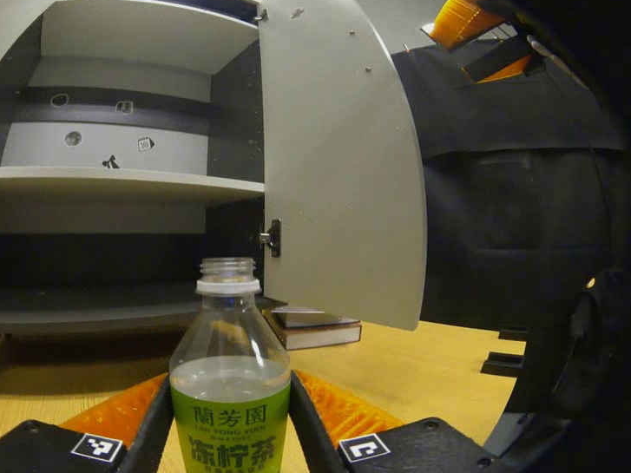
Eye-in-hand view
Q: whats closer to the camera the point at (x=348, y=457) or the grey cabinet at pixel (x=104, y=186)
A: The point at (x=348, y=457) sits closer.
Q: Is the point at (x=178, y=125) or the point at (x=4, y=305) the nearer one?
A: Looks like the point at (x=4, y=305).
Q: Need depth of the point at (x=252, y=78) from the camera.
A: I'd estimate 48.0 cm.
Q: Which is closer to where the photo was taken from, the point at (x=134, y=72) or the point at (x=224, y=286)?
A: Closer: the point at (x=224, y=286)
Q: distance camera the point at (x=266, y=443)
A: Estimated at 9.9 cm.
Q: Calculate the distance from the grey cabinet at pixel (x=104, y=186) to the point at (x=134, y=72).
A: Best guess: 45.1 cm.
